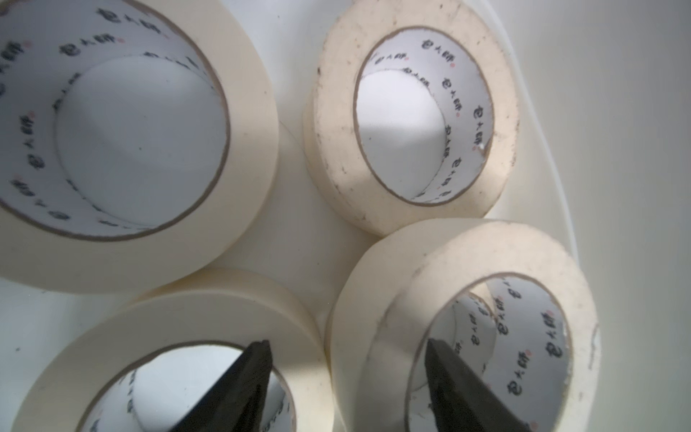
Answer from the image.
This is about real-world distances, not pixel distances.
<question>Determine the distance from the point at (356, 348) to the point at (351, 37).</question>
<answer>11.9 centimeters</answer>
<question>Not the pixel distance, the real one: how far is the point at (484, 268) from the point at (615, 160)?</question>
<answer>23.7 centimeters</answer>
<question>Find the distance between the point at (67, 114) and the point at (143, 265).</question>
<answer>8.1 centimeters</answer>
